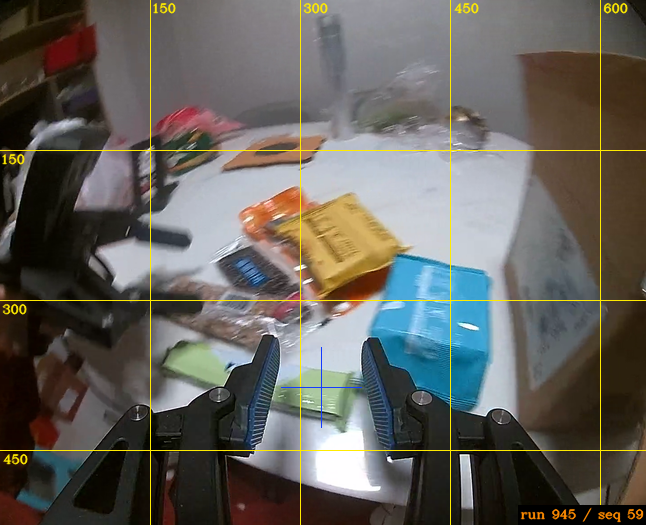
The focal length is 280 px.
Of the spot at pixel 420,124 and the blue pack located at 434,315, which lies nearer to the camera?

blue pack located at 434,315

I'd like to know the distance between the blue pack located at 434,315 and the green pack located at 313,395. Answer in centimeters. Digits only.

8.0

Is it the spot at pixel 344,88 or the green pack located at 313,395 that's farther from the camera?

spot at pixel 344,88

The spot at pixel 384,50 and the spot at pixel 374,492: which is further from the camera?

spot at pixel 384,50

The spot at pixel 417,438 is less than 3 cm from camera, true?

no

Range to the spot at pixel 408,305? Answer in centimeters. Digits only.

14.6

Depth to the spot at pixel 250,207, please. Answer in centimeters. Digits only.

30.5

